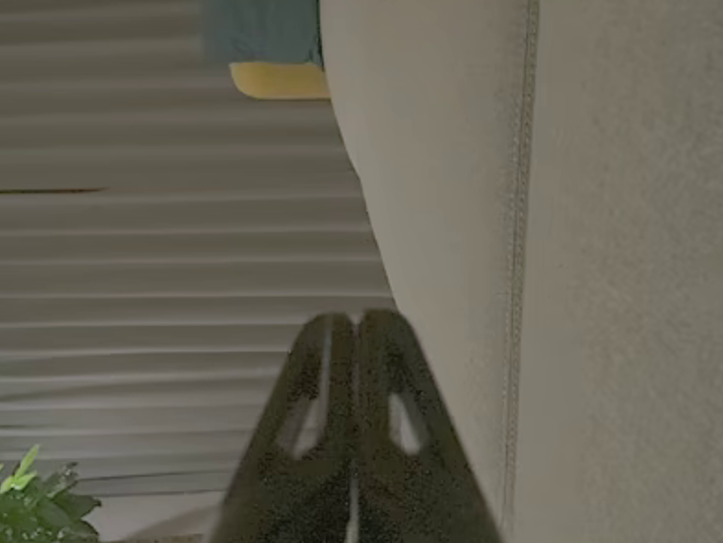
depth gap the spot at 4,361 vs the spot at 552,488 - 3.8 metres
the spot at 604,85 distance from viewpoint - 0.3 metres
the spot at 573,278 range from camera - 0.3 metres
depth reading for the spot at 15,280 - 4.1 metres
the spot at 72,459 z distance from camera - 4.4 metres
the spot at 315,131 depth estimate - 3.9 metres
